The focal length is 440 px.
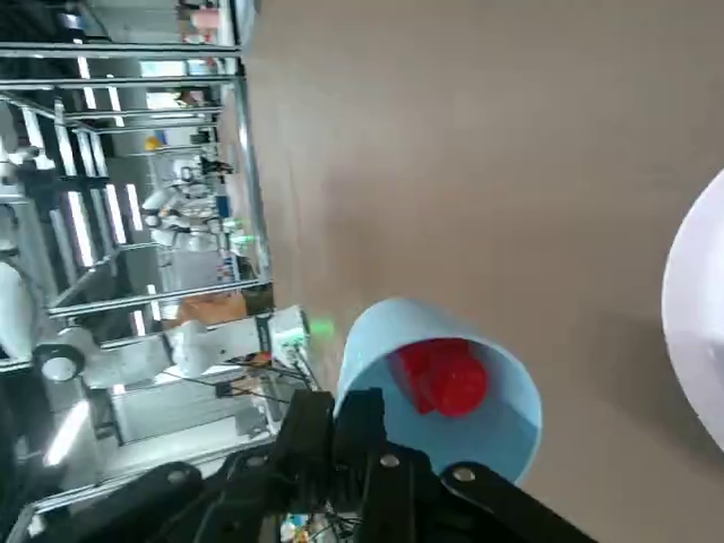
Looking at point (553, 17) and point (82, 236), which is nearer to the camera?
point (553, 17)

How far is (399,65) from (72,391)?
5.940m

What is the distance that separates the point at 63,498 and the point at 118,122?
4.558 metres

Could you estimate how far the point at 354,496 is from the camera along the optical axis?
0.369 ft

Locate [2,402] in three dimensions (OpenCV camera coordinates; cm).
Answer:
(-338.6, 117.7, 405.3)

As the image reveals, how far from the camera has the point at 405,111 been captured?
51.2 cm

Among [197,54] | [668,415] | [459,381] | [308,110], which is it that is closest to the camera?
[459,381]

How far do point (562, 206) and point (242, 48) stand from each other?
72.59 inches

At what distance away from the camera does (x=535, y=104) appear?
0.315 m

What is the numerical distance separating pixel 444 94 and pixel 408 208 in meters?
0.153

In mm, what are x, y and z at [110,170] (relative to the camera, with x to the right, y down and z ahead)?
(-3115, -1294, 5299)

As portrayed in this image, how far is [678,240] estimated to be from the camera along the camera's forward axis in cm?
21.3

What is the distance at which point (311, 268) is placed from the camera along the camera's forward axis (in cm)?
116.7

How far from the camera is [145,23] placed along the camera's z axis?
5.590 meters

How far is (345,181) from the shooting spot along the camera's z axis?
0.774 meters

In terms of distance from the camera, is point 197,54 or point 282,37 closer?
point 282,37

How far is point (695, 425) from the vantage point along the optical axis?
24.1cm
